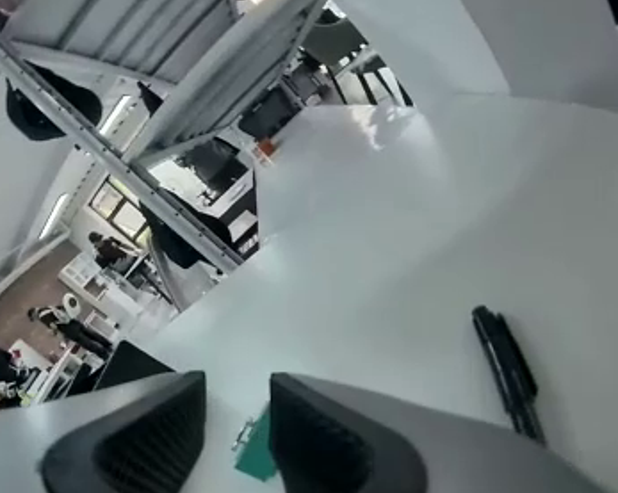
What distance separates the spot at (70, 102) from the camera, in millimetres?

361 millimetres

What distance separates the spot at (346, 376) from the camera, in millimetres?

148 millimetres

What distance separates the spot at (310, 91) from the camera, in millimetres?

4588 millimetres

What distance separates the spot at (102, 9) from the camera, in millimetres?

456 millimetres

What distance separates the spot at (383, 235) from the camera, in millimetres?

216 millimetres

